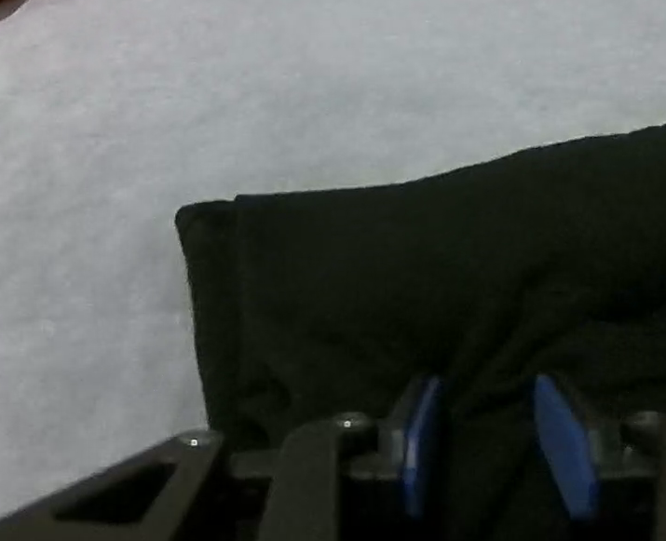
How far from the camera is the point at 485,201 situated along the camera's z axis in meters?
0.195

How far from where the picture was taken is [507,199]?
194 mm

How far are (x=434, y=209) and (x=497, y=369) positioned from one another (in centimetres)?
5.5

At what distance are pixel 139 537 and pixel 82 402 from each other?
12.7cm

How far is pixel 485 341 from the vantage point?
16.3cm

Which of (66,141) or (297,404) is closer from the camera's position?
(297,404)

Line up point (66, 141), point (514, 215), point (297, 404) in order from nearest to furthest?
point (297, 404)
point (514, 215)
point (66, 141)

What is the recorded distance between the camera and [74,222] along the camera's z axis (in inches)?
10.01

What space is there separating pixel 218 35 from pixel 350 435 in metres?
0.319

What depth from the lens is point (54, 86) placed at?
346 mm

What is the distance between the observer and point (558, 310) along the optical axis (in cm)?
16.5

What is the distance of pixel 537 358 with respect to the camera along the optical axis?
159 mm

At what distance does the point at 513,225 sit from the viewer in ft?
0.608

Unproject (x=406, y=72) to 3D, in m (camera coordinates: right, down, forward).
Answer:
(0.034, -0.095, 0.326)

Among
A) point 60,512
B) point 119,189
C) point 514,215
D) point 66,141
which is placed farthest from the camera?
point 66,141

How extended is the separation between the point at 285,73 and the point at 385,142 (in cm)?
8.4

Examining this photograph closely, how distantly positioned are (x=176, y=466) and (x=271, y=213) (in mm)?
122

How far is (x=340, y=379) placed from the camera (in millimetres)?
167

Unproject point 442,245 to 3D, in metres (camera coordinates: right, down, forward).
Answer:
(0.029, -0.007, 0.184)

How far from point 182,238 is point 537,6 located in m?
0.280

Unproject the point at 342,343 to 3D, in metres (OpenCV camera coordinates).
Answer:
(0.002, 0.018, 0.174)

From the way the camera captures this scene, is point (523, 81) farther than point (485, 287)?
Yes

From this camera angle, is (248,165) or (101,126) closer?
(248,165)
